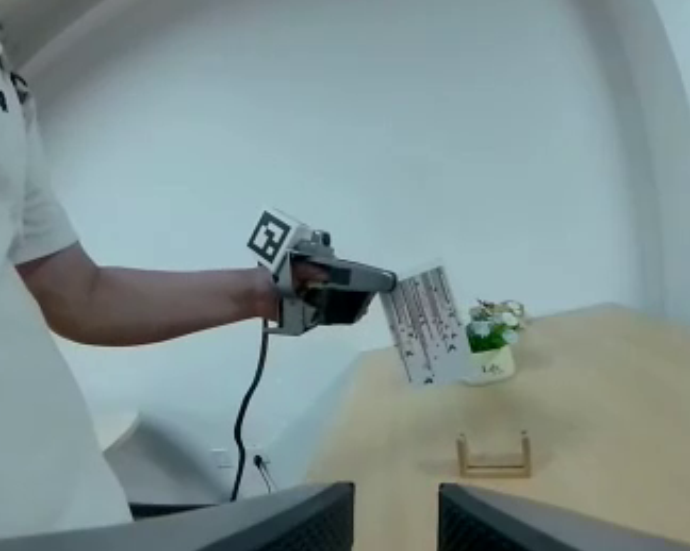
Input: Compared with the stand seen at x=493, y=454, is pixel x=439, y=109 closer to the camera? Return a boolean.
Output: false
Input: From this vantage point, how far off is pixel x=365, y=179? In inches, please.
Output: roughly 42.9 inches
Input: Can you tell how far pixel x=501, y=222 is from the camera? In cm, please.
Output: roughly 101.9 centimeters
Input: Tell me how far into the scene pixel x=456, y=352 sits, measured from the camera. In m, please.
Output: roughly 0.335 meters
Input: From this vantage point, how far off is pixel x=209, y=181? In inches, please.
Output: roughly 47.0 inches
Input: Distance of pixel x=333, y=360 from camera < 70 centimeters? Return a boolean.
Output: false
